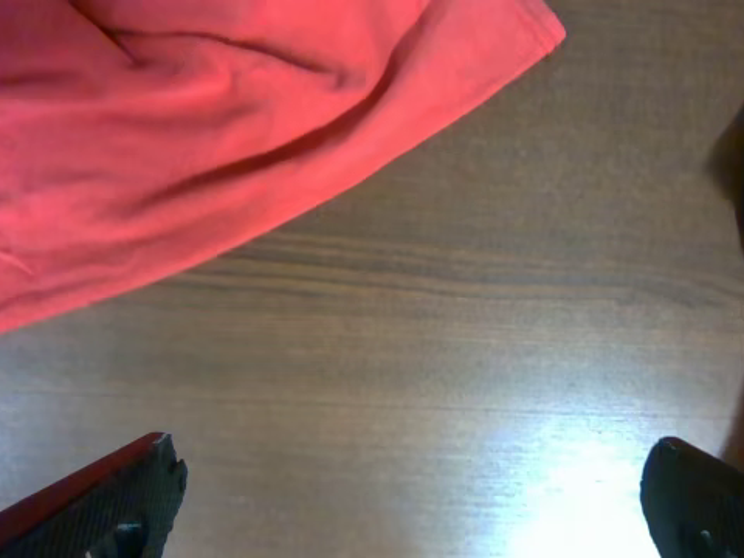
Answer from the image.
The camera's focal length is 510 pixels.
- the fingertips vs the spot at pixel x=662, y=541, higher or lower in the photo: higher
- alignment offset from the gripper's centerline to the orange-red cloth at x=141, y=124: 16 cm to the left, 3 cm up
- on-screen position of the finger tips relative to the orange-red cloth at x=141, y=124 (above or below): below
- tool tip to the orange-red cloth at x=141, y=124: 28 cm
